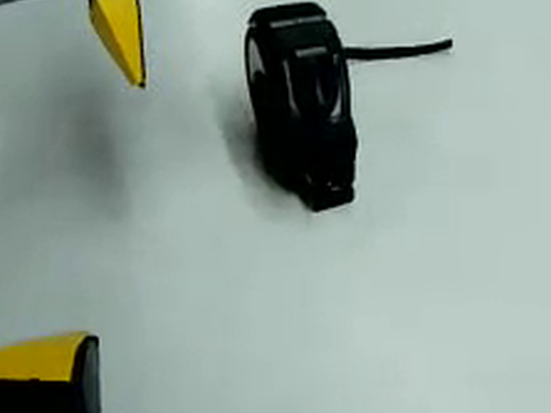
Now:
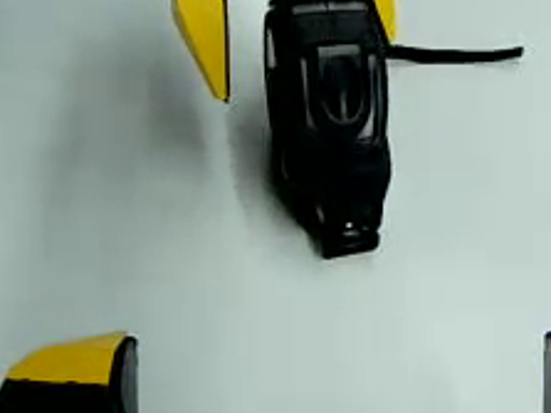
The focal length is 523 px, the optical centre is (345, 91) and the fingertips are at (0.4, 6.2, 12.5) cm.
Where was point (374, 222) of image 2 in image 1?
[350, 179]
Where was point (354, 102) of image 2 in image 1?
[326, 88]
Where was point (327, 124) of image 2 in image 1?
[308, 106]
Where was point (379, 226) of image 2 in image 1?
[352, 184]
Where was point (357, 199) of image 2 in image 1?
[335, 160]
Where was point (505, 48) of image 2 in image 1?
[437, 41]
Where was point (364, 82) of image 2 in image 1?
[332, 74]
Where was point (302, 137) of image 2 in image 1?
[288, 121]
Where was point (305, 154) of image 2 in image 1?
[289, 136]
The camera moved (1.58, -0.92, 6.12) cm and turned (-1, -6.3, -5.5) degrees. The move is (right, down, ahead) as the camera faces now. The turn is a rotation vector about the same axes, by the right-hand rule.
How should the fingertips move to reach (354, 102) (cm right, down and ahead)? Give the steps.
Same point in image 1: (326, 88)
Lens distortion: small
With the camera's turn undone = (326, 88) rotated by (1, 6.3, 5.5) degrees = (384, 80)
Parallax in x = 384 - 354 = 30 px
Pixels from centre = 384 - 345 = 39 px
Depth = (focal length × move right - pixels from centre × move ahead) / parallax = (523 × 1.58 - 39 × 6.12) / 30 = (826.34 - 238.68) / 30 = 587.66 / 30 = 19.6 cm
Right of the camera = (x - centre x) × depth / focal length = (354 - 345) × 19.6 / 523 = 0.3 cm
Down from the camera = (y - centre y) × depth / focal length = (102 - 91) × 19.6 / 523 = 0.4 cm
Offset = (right, down, depth) - fingertips = (0.3, 0.4, 19.6) - (0.4, 6.2, 12.5) = (-0.1, -5.8, 7.1) cm
Between the fingers? no
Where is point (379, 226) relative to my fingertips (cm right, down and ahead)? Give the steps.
Same point in image 1: (352, 184)
Lens distortion: small
With the camera's turn undone = (352, 184) rotated by (1, 6.3, 5.5) degrees = (401, 178)
Parallax in y = 178 - 226 = -48 px
Pixels from centre = 178 - 91 = 87 px
Depth = (focal length × move down - pixels from centre × move ahead) / parallax = (523 × (-0.92) - 87 × 6.12) / (-48) = (-481.16 - 532.44) / (-48) = -1013.6 / (-48) = 21.1 cm
Right of the camera ≈ 1.4 cm
Down from the camera ≈ 5.6 cm
Offset = (right, down, depth) - fingertips = (1.4, 5.6, 21.1) - (0.4, 6.2, 12.5) = (1.0, -0.6, 8.6) cm
Between the fingers? no
